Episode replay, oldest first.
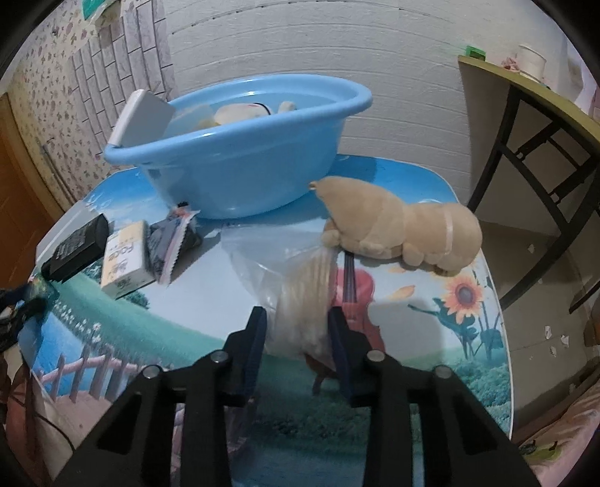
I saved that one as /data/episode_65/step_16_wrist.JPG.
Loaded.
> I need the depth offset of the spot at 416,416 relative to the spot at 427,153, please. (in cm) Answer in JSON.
{"estimate_cm": -55.9}
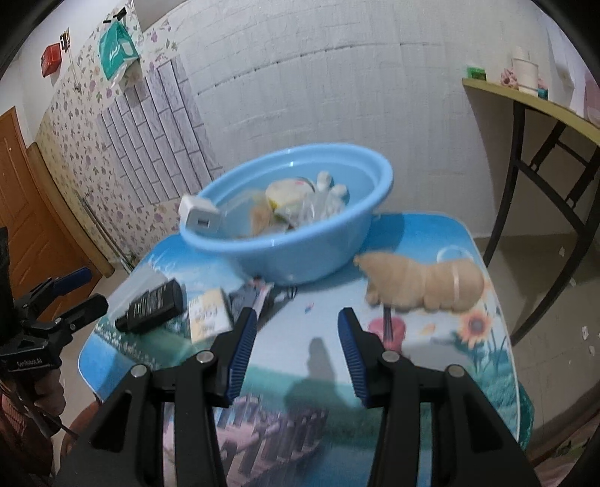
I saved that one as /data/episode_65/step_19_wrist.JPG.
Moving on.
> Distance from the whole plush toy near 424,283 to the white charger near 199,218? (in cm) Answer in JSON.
{"estimate_cm": 21.8}
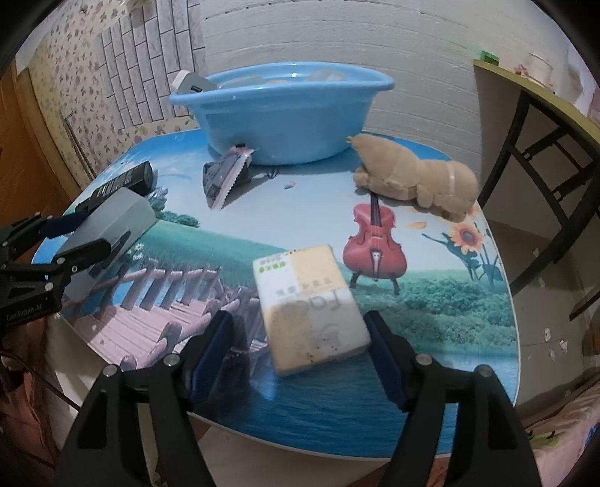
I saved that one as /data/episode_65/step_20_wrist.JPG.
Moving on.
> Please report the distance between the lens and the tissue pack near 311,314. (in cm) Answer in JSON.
{"estimate_cm": 10.5}
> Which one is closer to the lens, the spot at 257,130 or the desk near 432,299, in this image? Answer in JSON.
{"estimate": "desk near 432,299"}
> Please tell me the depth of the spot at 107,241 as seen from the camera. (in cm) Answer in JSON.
{"estimate_cm": 13.6}
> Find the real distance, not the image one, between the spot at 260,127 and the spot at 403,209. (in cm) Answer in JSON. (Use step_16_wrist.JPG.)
{"estimate_cm": 9.4}
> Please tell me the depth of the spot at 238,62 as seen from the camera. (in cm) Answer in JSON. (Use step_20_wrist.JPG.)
{"estimate_cm": 55.6}
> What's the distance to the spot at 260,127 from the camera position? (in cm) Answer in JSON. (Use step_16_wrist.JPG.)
{"estimate_cm": 9.8}
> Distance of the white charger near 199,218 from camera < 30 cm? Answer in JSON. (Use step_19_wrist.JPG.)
{"estimate": true}
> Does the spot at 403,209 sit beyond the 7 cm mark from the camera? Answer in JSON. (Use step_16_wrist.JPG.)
{"estimate": true}
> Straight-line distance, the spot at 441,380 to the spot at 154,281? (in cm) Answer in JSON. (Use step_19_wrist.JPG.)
{"estimate_cm": 36.7}
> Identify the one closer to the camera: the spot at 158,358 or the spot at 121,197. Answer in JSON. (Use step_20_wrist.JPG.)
{"estimate": "spot at 158,358"}
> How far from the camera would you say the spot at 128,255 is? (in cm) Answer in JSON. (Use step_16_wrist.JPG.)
{"estimate_cm": 14.5}
